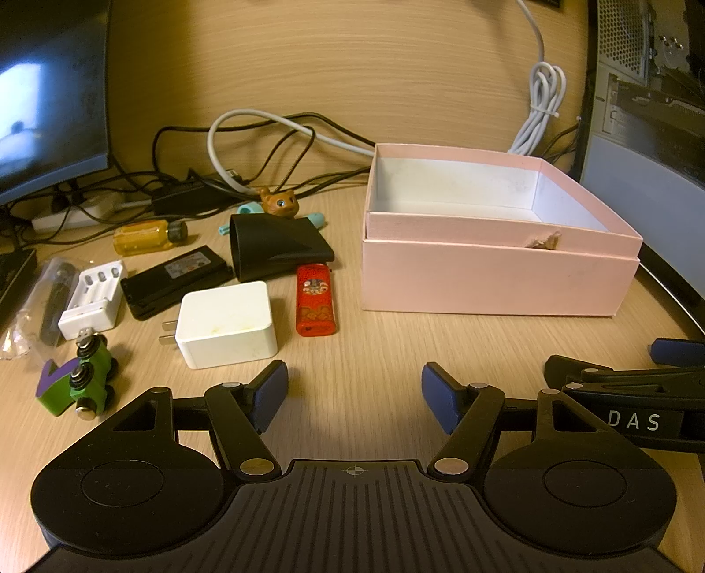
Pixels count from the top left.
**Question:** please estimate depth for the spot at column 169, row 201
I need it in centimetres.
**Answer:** 32.3 centimetres

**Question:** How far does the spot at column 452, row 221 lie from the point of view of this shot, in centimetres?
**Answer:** 17.3 centimetres

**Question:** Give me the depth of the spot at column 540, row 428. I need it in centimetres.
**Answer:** 6.9 centimetres

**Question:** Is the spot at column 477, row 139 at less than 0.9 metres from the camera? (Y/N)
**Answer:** Y

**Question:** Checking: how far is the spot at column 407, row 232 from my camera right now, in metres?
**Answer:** 0.180 metres

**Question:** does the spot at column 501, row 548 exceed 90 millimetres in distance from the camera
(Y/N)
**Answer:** N

